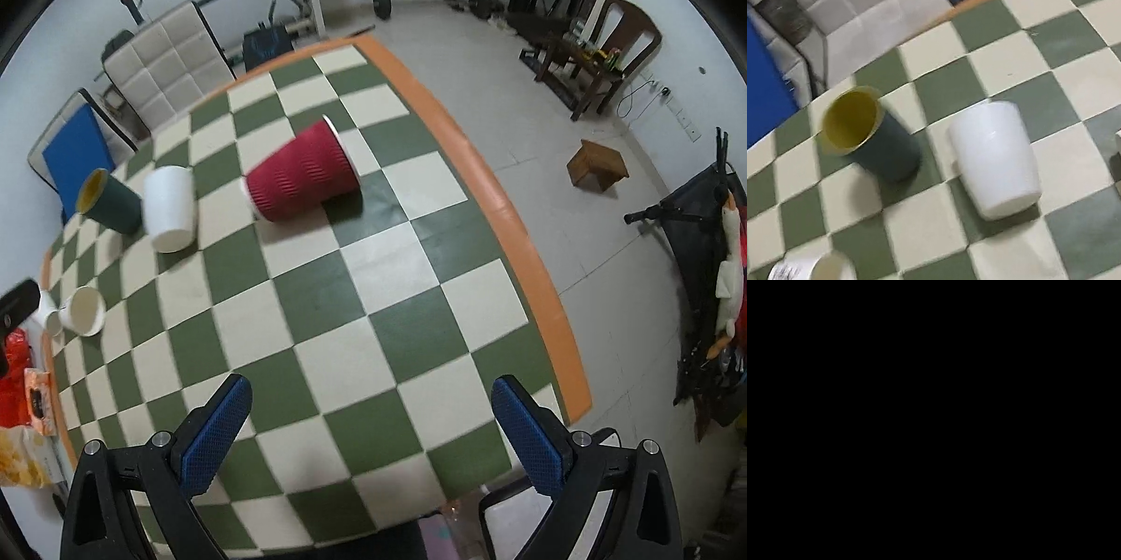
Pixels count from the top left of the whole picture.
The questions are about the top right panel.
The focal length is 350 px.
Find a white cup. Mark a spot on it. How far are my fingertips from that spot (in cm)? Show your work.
Where the fingertips would meet: pixel (949, 277), depth ≈ 13.1 cm
White cup: pixel (997, 159), depth ≈ 29.3 cm
Ahead = object depth - fingertip depth = 29.3 - 13.1 = 16.2 cm
Right of the fingertips ≈ 4.0 cm
Down from the fingertips ≈ -5.7 cm
Distance = sqrt(ahead^2 + right^2 + down^2) = sqrt(16.2^2 + 4.0^2 + (-5.7)^2) = 17.6 cm
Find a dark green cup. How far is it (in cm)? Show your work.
Location: (869, 142)
Edge pixels: (848, 160), (895, 117)
Size in pixels = sqrt((895 - 848)^2 + (160 - 117)^2) = 64 px
True size ≈ 5.9 cm
Depth = focal length * true size / size in pixels = 350 * 5.9 / 64 = 32.3 cm
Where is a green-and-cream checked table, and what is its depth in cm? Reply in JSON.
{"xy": [1063, 267], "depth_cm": 30.6}
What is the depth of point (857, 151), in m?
0.305
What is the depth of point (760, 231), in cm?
44.4
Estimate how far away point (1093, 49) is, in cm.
36.1
